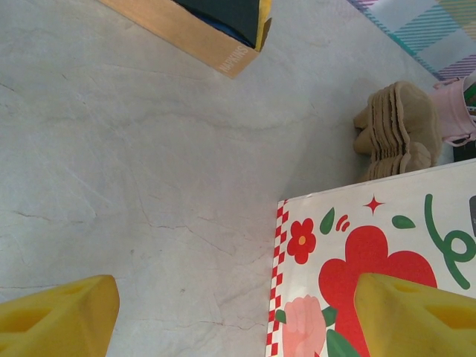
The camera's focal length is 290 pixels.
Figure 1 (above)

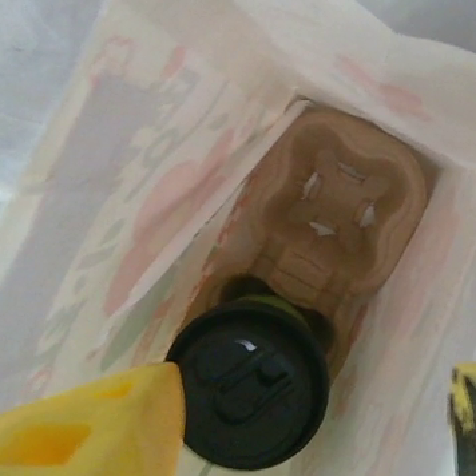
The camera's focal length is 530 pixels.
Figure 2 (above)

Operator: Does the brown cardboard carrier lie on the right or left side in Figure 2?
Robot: Right
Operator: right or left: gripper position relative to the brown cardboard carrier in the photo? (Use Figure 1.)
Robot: Right
